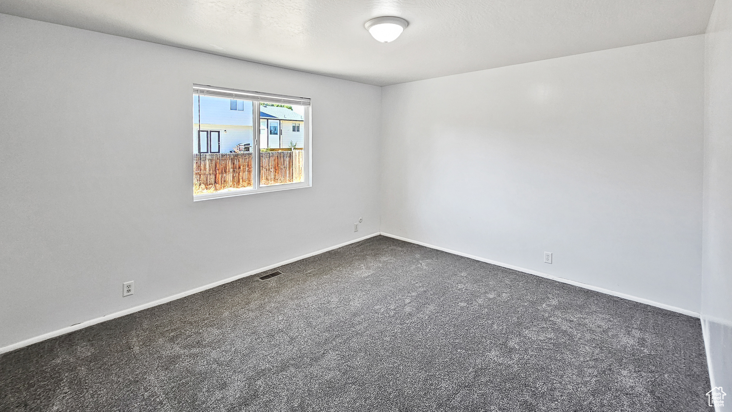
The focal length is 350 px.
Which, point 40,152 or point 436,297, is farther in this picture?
point 436,297

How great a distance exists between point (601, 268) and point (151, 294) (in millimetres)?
4273

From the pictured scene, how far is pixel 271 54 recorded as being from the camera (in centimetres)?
336

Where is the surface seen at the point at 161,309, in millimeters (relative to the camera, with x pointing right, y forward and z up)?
(-1798, 3047, -912)

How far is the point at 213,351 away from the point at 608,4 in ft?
11.4

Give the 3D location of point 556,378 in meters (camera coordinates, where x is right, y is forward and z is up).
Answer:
(1.18, 2.15, -1.07)

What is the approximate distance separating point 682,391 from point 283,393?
2.34 m

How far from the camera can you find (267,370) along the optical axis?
7.29ft

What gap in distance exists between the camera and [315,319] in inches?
114

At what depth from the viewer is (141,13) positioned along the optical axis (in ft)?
7.57

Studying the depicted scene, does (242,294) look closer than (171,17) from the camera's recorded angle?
No

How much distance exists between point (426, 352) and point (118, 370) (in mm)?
2017

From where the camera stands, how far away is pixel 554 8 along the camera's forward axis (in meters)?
2.23

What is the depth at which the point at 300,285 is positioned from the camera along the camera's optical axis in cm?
360

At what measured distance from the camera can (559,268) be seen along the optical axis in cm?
372

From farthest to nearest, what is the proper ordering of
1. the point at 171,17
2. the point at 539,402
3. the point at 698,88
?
1. the point at 698,88
2. the point at 171,17
3. the point at 539,402

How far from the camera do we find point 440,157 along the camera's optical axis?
466 centimetres

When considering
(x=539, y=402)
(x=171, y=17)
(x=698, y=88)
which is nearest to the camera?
(x=539, y=402)

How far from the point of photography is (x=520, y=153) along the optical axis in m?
3.89

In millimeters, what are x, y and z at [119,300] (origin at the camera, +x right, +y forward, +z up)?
(-2088, 2934, -803)

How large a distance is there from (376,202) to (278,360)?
3398 mm

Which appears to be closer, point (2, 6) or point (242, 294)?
point (2, 6)

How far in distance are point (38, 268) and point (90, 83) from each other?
4.74 ft
